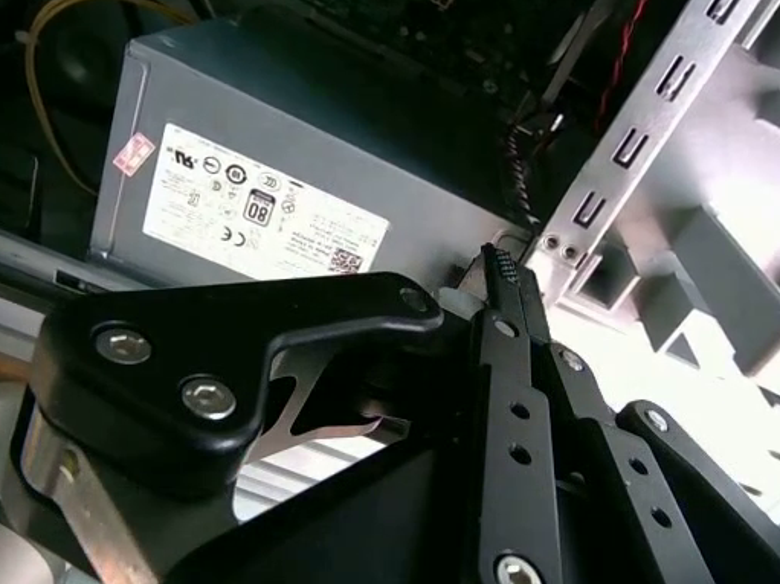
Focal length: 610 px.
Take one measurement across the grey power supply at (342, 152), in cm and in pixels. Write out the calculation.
Physical size: about 15.2 cm
Edge pixels: (108, 149), (497, 154)
Size in pixels = sqrt((497 - 108)^2 + (154 - 149)^2) = 389 px
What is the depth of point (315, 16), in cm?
30.2
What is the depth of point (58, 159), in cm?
28.7
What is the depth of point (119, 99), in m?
0.187
